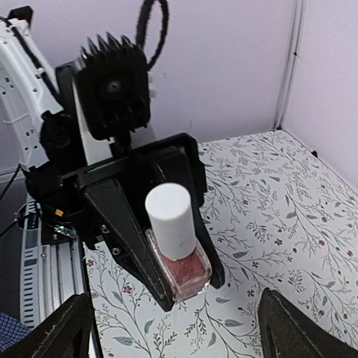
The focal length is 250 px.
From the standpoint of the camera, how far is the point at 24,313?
1.138 feet

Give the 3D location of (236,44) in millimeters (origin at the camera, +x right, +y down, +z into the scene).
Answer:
(173, -397, 668)

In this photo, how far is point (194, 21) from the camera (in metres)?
0.587

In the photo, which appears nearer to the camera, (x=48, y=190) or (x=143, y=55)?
(x=143, y=55)

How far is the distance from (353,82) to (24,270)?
2.990ft

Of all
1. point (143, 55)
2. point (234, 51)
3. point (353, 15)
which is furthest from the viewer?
point (234, 51)

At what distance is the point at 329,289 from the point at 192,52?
2.170ft

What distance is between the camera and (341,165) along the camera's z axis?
665mm

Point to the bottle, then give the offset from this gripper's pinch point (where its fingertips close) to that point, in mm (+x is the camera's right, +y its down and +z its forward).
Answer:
(184, 269), offset (4, -12, 14)

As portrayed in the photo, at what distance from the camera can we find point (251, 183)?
2.069ft

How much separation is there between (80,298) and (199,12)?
27.37 inches

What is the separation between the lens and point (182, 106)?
743mm

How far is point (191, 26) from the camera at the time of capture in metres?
0.595

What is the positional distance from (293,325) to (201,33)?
707mm

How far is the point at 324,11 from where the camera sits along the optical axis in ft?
1.811

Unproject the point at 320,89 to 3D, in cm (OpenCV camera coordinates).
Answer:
(44.2, -27.5, 67.7)

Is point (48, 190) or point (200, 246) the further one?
point (48, 190)

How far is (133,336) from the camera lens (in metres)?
0.345
